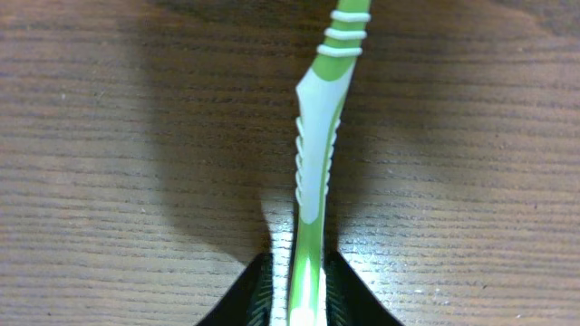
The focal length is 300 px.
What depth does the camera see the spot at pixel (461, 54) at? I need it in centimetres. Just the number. 7.3
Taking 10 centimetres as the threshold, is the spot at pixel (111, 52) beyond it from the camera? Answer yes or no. No
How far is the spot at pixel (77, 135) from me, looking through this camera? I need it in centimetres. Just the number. 8.0
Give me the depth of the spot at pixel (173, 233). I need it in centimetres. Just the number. 9.2
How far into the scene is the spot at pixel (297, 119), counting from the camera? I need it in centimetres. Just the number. 7.9
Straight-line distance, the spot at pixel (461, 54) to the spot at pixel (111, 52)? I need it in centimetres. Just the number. 8.7
